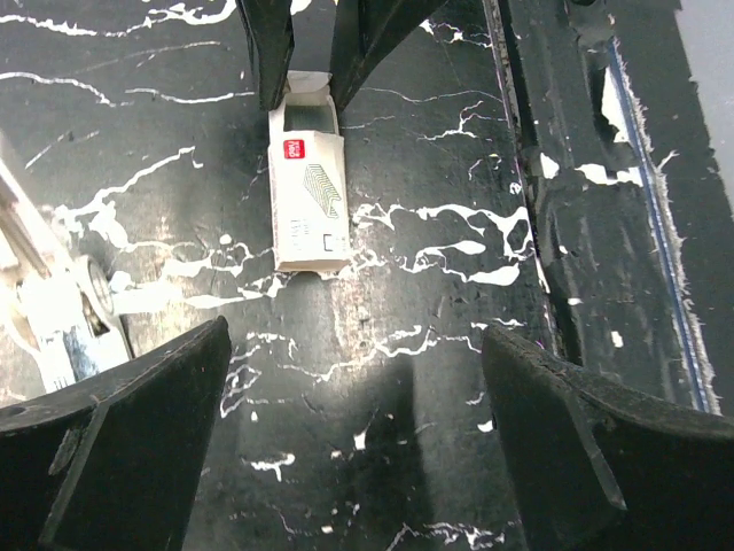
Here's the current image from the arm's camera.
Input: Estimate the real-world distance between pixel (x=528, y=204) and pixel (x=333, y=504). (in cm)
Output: 16.6 centimeters
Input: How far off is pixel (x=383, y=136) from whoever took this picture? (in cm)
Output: 21.5 centimeters
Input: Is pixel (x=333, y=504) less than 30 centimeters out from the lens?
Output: yes
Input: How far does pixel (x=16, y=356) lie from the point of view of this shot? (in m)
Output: 0.159 meters
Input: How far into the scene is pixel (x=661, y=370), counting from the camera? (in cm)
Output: 22.3 centimeters
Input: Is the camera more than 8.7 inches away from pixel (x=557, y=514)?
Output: no
